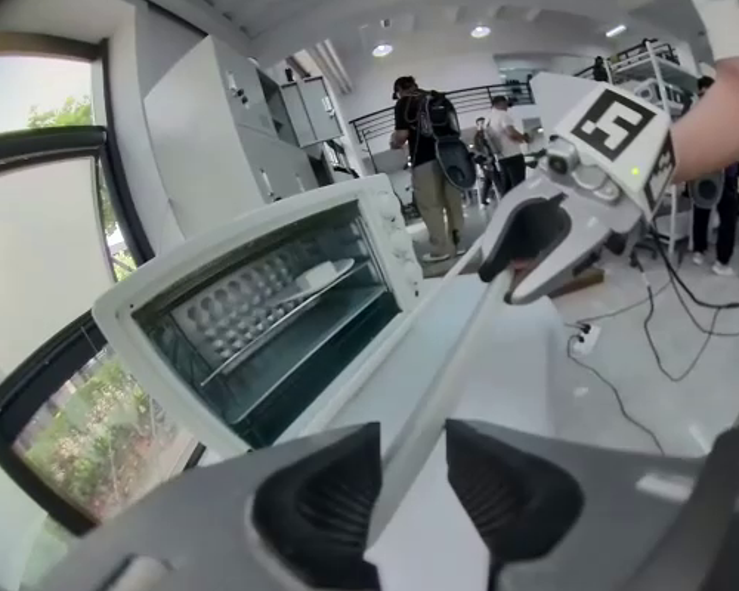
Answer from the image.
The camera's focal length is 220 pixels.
* **distance from camera to pixel x=606, y=424 (inches):** 18.6
* **range to pixel x=296, y=173 (inches):** 39.1
* **distance to pixel x=302, y=256 minus distance to pixel x=219, y=356 (inches):** 4.1
* **estimated 3D distance, pixel x=201, y=336 to the handle at x=457, y=373 (inches):** 18.1
* **the handle at x=457, y=373 depth from viewpoint (inches):** 4.4
